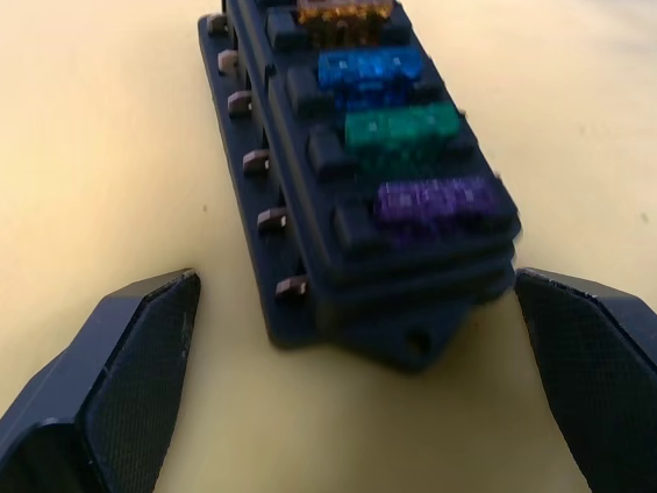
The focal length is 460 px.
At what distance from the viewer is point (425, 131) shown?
3.41 inches

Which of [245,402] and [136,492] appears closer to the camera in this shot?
[136,492]

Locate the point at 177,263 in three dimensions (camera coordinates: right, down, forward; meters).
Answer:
(-0.034, 0.004, 0.103)

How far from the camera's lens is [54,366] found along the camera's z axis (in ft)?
0.200

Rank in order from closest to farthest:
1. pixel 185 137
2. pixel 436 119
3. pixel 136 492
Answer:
pixel 136 492 → pixel 436 119 → pixel 185 137

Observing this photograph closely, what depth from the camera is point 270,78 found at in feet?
0.318

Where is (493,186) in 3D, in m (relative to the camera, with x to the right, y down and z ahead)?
(0.030, -0.011, 0.085)

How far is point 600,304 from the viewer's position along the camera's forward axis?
0.076 meters

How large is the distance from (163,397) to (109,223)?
4.8 centimetres

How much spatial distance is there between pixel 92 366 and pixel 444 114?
7.6cm

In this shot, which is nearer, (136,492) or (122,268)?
(136,492)

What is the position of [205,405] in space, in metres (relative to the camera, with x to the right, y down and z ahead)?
(-0.024, 0.031, 0.089)

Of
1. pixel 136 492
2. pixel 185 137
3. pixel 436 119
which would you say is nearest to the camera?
pixel 136 492

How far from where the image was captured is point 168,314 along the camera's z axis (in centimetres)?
8.0

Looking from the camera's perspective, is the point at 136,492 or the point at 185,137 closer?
the point at 136,492

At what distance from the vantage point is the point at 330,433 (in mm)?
88

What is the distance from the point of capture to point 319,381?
0.093 m

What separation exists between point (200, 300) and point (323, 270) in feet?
0.113

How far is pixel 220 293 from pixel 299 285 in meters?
0.022

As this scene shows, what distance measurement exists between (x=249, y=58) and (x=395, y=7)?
3.7cm

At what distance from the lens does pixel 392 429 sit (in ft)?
0.292

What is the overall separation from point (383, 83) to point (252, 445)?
0.075m

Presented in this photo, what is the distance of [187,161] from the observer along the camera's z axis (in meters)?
0.117
